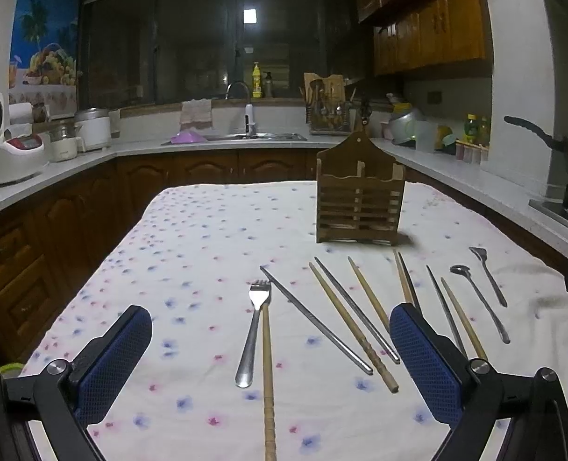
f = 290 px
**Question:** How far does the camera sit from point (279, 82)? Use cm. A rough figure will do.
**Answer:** 192cm

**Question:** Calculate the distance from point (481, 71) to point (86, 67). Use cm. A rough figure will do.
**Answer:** 274cm

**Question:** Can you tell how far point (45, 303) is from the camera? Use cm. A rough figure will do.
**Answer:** 79cm

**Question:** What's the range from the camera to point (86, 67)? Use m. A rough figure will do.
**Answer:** 1.69m

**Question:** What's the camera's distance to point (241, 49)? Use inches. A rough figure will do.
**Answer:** 72in

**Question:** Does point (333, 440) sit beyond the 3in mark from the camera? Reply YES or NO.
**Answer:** YES

